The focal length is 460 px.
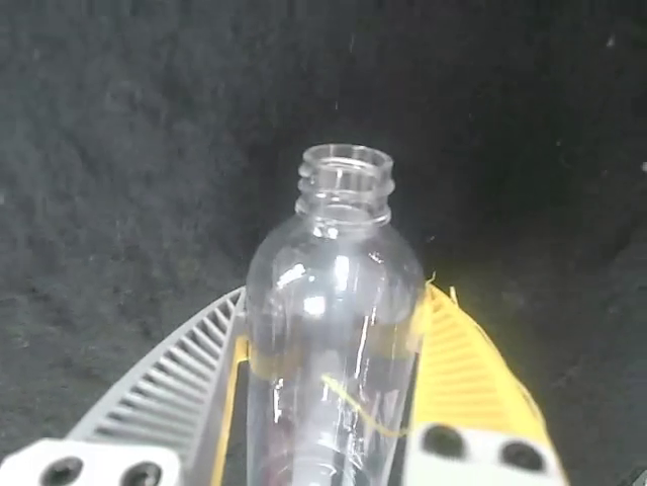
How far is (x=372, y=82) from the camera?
10.9 centimetres

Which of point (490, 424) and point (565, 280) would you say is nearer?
point (490, 424)

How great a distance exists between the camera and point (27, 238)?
0.422 feet

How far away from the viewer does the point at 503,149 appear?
0.114 meters

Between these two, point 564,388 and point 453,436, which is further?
point 564,388

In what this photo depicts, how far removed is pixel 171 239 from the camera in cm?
12.7

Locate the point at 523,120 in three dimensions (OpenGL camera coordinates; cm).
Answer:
(5.1, 2.8, -11.1)

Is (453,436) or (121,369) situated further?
(121,369)

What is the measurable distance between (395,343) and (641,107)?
81mm

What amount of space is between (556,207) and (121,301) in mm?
123

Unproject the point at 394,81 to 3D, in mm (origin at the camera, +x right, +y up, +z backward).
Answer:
(20, 37, -109)

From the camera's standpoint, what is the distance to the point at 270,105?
11.2 centimetres

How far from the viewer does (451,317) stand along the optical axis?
0.363ft

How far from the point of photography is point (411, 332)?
0.356 ft

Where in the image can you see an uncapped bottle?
(334, 334)

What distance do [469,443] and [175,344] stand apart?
0.209ft

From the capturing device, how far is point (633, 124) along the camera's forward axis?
0.111m
